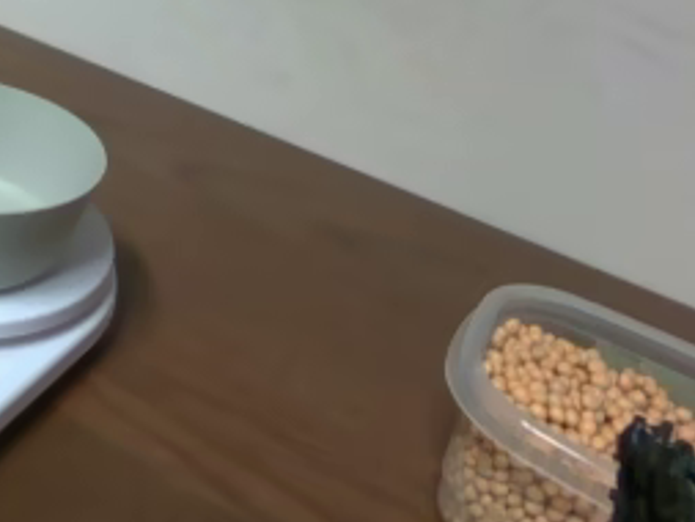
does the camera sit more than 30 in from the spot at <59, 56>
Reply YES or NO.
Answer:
NO
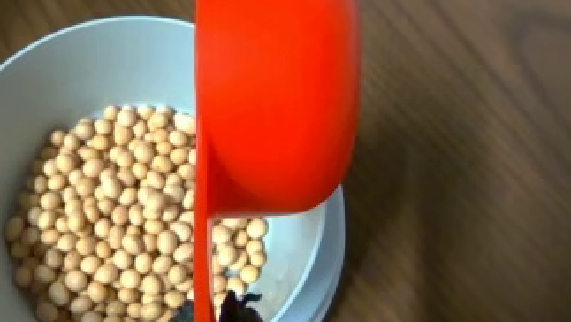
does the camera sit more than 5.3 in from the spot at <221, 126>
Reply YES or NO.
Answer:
NO
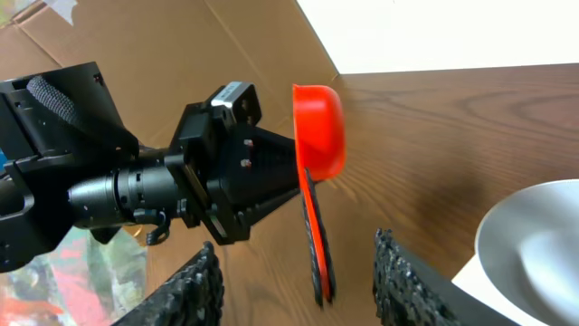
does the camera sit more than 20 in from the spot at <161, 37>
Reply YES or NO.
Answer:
YES
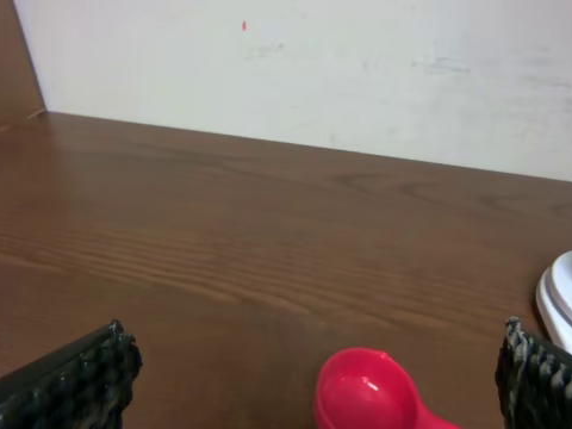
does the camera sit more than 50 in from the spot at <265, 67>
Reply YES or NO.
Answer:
NO
